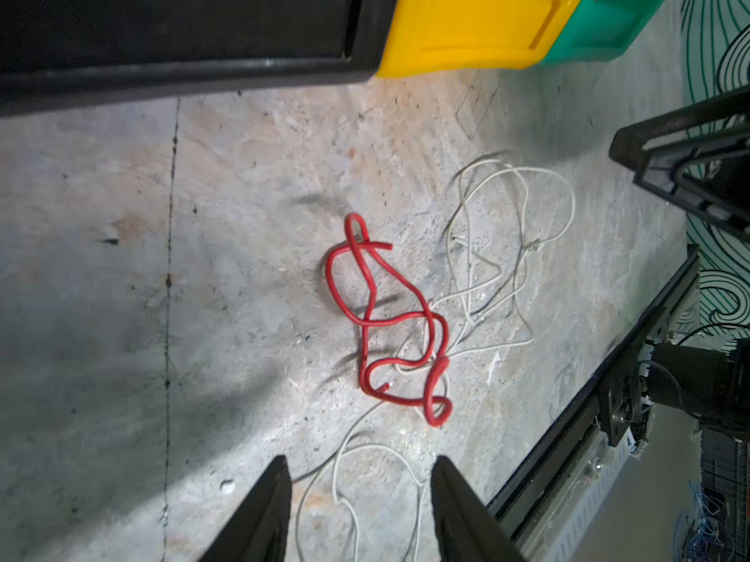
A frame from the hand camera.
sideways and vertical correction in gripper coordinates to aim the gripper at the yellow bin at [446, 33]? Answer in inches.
The alignment correction needed for the yellow bin at [446, 33] in the tool frame is 1.4 inches to the right and 4.6 inches up.
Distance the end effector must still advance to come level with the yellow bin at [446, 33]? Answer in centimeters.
The fingertips would come level with the yellow bin at [446, 33] after a forward move of 9.0 centimeters.
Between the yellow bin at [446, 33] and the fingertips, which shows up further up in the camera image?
The yellow bin at [446, 33] is further up in the camera image.
